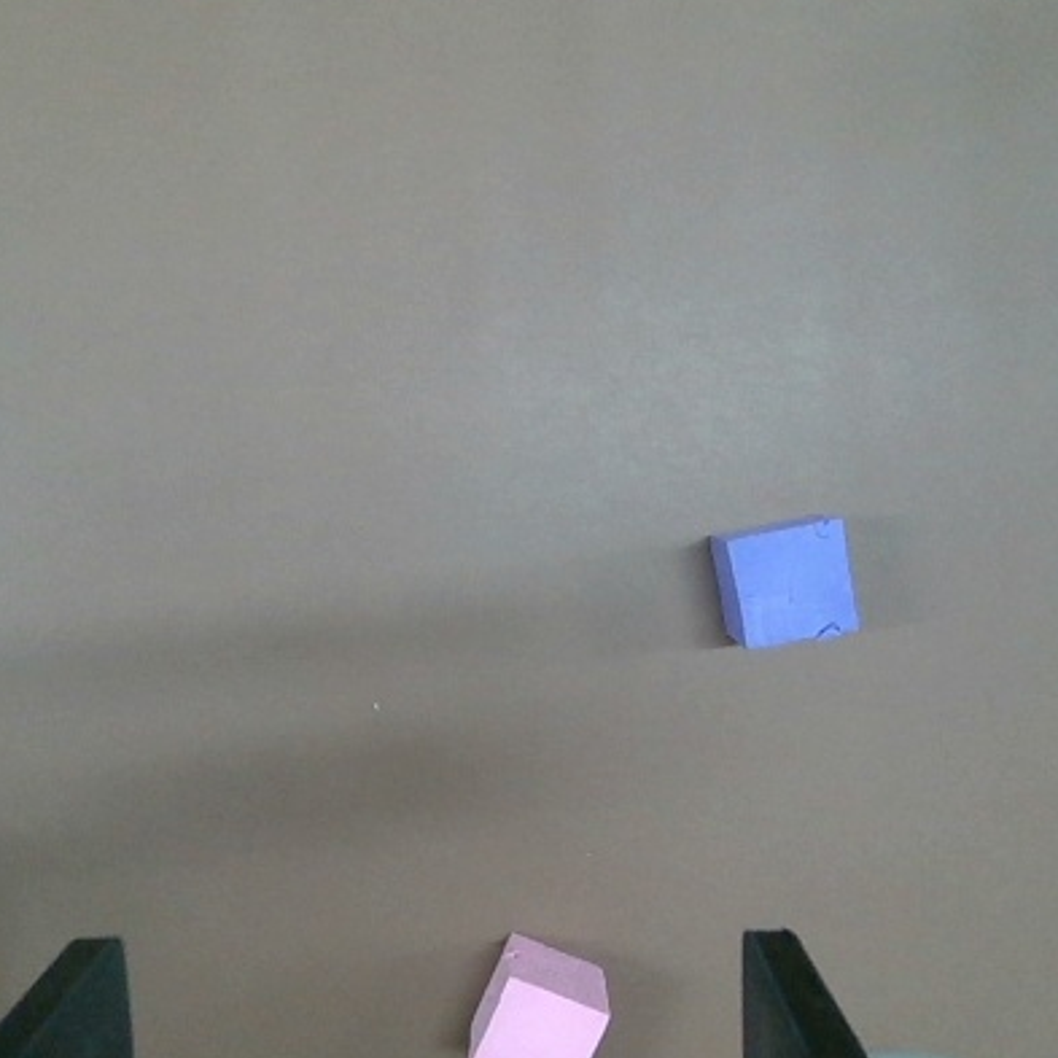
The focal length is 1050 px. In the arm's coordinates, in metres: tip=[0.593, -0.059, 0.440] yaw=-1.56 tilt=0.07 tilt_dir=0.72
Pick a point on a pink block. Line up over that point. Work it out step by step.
Pink block: pixel (539, 1021)
Where the gripper would land: (517, 622)
Gap right in the image ≈ 0.012 m
Gap up in the image ≈ -0.209 m
Image right, in the arm's axes = (cos(yaw), sin(yaw)) = (cos(-1.56), sin(-1.56)) = (0.011, -1.000)
Image up, in the arm's axes = (-sin(yaw), cos(yaw)) = (1.000, 0.011)
Move = gap right × image right + gap up × image up = 0.012 × (0.011, -1.000) + (-0.209) × (1.000, 0.011) = (-0.209, -0.014) m
New position = tip + move = (0.593, -0.059) + (-0.209, -0.014) = (0.384, -0.073) m
Length of the move = √((-0.209)² + (-0.014)²) = 0.209 m
Lined up already (within 0.02 m)? 0.209 ≥ 0.02, so no
